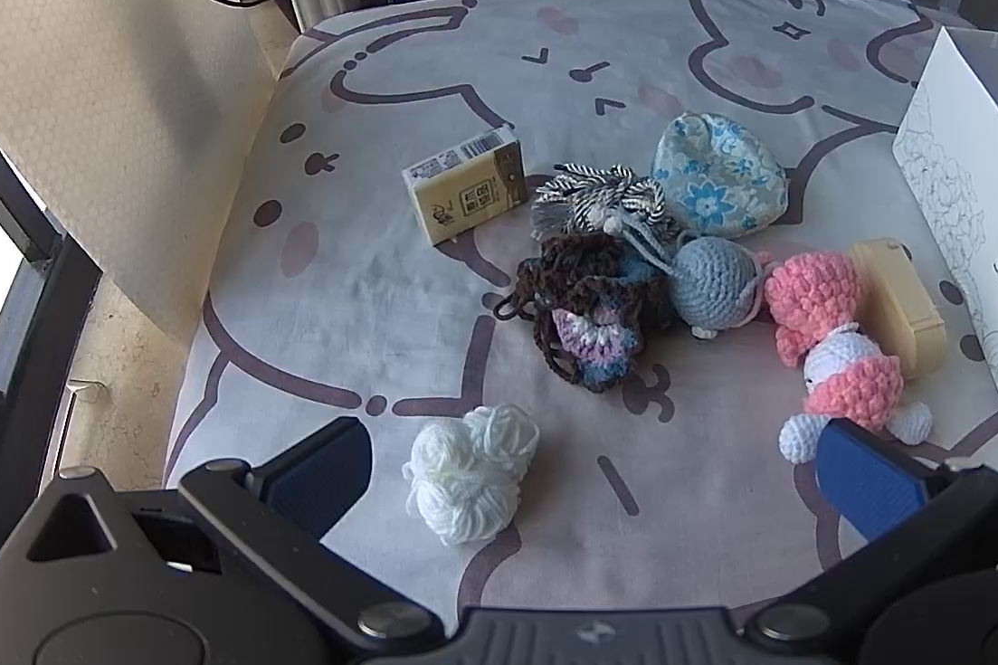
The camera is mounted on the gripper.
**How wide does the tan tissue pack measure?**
Around 7.4 cm, I'd say.

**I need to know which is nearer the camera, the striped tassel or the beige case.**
Looks like the beige case.

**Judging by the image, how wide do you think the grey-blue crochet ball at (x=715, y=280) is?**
Just about 5.2 cm.

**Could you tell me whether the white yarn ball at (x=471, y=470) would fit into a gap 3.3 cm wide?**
No

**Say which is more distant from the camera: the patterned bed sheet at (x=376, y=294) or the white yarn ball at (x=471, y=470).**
Probably the patterned bed sheet.

